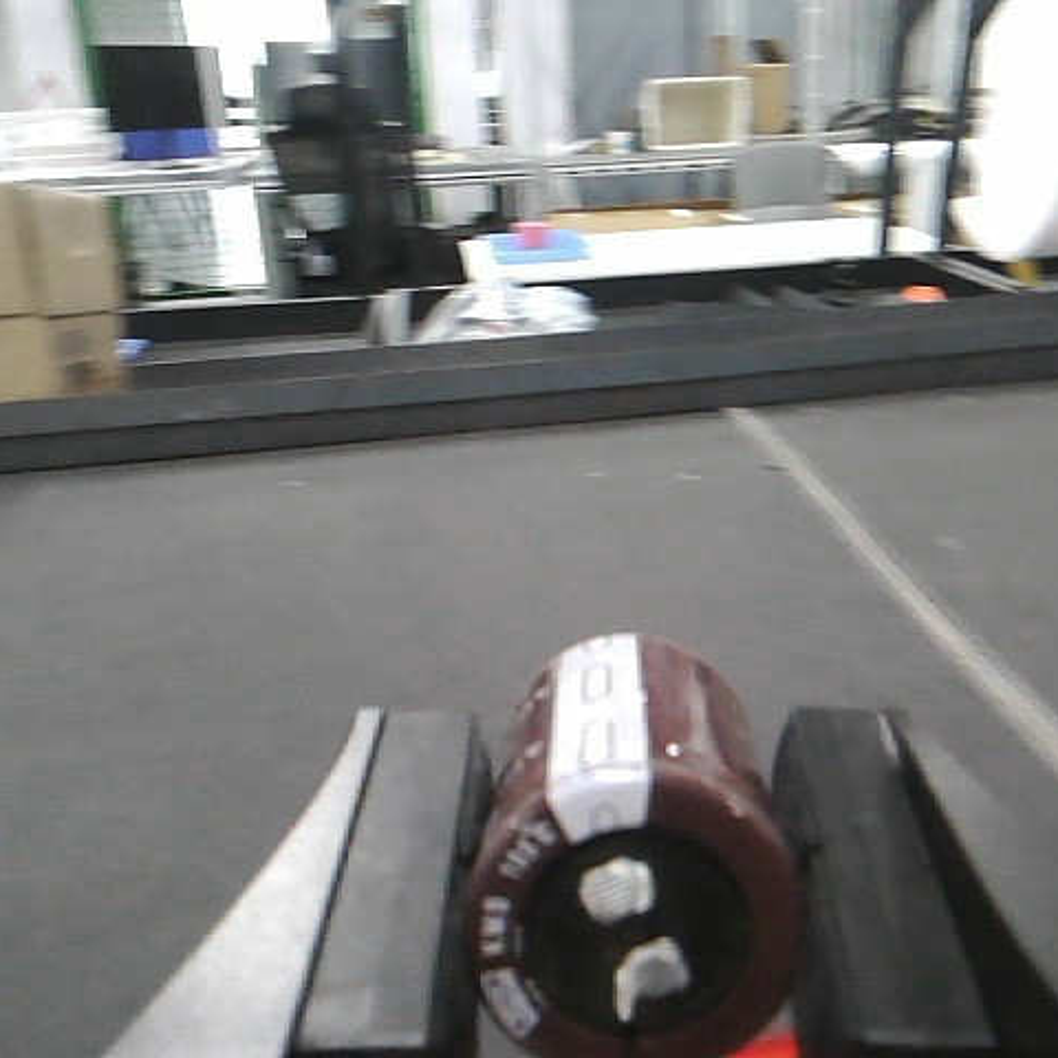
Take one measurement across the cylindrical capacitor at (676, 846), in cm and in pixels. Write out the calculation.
Actual span: about 2.6 cm
Opposite edges: (481, 846), (785, 846)
Span in pixels = 785 - 481 = 304 px
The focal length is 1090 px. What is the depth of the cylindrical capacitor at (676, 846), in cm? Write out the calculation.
Depth = focal length * actual span / span in pixels = 1090 * 2.6 / 304 = 9.3 cm
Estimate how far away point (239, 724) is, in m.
0.705
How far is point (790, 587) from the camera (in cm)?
85.7
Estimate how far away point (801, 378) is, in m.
1.328
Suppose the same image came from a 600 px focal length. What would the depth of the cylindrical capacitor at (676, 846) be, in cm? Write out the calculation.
Depth = focal length * actual span / span in pixels = 600 * 2.6 / 304 = 5.1 cm
